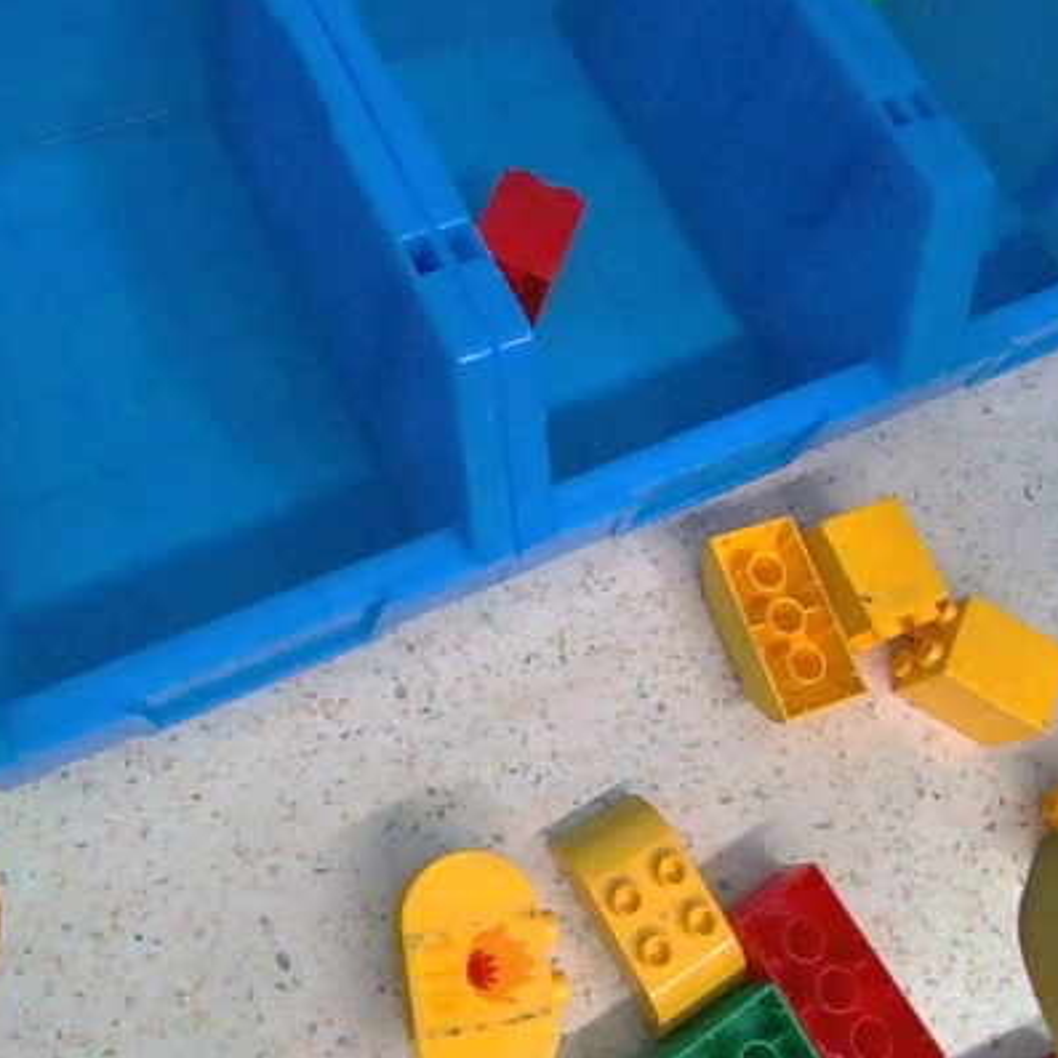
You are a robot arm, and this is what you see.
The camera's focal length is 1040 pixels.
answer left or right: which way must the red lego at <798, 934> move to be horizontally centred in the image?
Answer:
Left.
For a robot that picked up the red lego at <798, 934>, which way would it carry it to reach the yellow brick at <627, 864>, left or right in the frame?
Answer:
Left.
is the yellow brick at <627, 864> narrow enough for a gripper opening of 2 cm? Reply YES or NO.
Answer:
NO.
